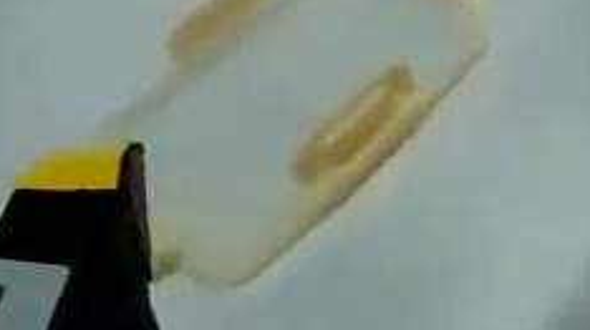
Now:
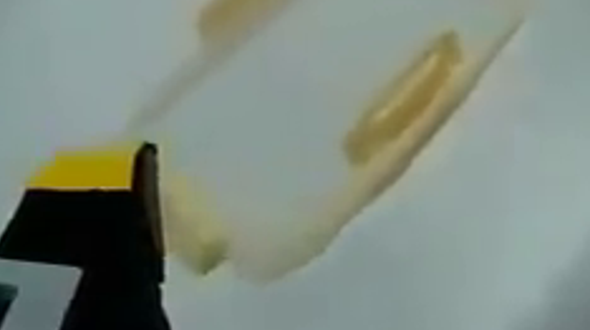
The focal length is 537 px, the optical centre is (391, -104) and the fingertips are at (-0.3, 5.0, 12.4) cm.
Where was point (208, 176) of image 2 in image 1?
[167, 190]
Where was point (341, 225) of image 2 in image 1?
[291, 243]
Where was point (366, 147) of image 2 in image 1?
[316, 169]
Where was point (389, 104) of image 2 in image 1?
[336, 130]
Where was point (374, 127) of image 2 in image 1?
[322, 150]
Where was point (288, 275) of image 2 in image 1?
[241, 289]
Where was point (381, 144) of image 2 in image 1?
[331, 167]
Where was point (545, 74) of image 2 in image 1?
[508, 100]
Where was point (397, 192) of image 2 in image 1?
[346, 214]
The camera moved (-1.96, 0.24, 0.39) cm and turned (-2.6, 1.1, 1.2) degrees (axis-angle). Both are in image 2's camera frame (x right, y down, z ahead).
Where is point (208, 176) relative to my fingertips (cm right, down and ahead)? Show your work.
Match in image 1: (167, 190)
Lens distortion: too large to triangulate
Depth by eye ≈ 18.8 cm
Right of the camera ≈ -7.4 cm
Down from the camera ≈ 11.5 cm
Offset = (right, down, depth) - fingertips = (-7.4, 11.5, 18.8) - (-0.3, 5.0, 12.4) = (-7.1, 6.5, 6.4) cm
Between the fingers? no
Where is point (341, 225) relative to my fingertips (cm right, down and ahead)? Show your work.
Match in image 1: (291, 243)
Lens distortion: too large to triangulate
Depth by eye ≈ 16.7 cm
Right of the camera ≈ -1.8 cm
Down from the camera ≈ 11.9 cm
Offset = (right, down, depth) - fingertips = (-1.8, 11.9, 16.7) - (-0.3, 5.0, 12.4) = (-1.5, 6.9, 4.3) cm
Between the fingers? no
